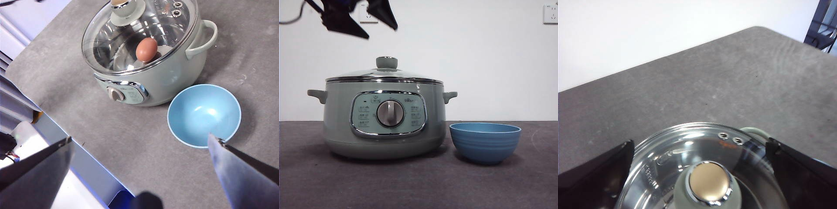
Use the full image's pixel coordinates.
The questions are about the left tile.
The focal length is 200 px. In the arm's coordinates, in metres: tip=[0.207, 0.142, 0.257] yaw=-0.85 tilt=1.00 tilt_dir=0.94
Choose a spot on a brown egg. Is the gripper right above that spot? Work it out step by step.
Brown egg: at (147, 48)
Going straight down, the gripper lands at: (187, 198)
Error right in the picture ≈ -0.041 m
Error up in the picture ≈ 0.276 m
Picture right, in the arm's axes = (cos(yaw), sin(yaw)) = (cos(-0.85), sin(-0.85)) = (0.660, -0.751)
Picture up, in the arm's axes = (-sin(yaw), cos(yaw)) = (0.751, 0.660)
Move = error right · picture right + error up · picture up = -0.041 · (0.660, -0.751) + 0.276 · (0.751, 0.660) = (0.180, 0.213) m
Target = tip + move = (0.207, 0.142) + (0.180, 0.213) = (0.387, 0.355) m
Length of the move = √(0.180² + 0.213²) = 0.279 m
Lined up (within 0.02 m)? 0.279 ≥ 0.02, so no
